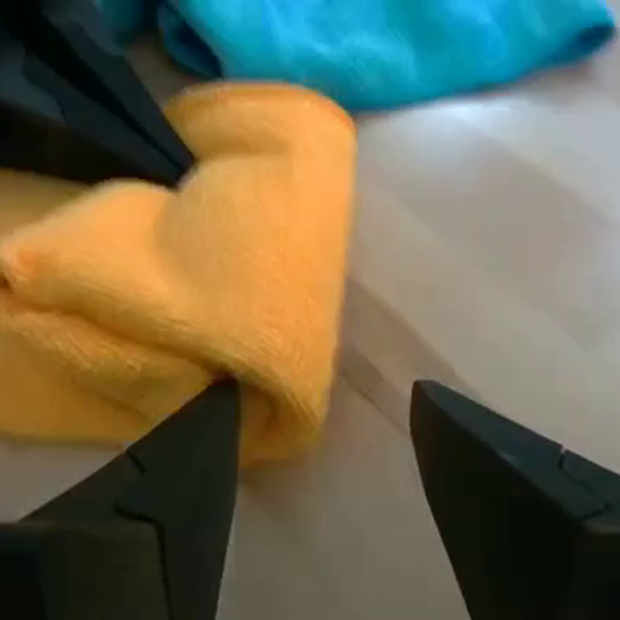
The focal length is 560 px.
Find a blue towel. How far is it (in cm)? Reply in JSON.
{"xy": [383, 52], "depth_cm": 19.8}
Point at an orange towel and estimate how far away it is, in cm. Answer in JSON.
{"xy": [31, 310], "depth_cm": 12.0}
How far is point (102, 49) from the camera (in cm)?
15.0
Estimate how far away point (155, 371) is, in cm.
11.6
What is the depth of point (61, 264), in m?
0.12
